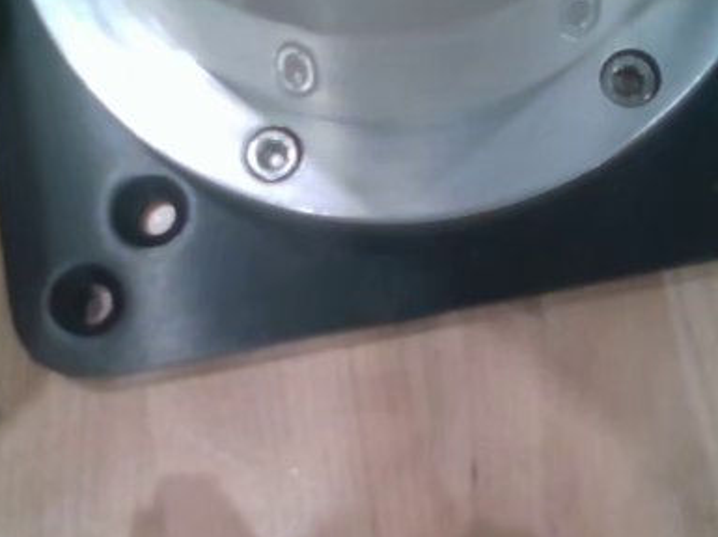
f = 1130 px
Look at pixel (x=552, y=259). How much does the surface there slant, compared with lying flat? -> Approx. 3 deg.
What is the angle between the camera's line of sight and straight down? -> Approx. 11 deg.
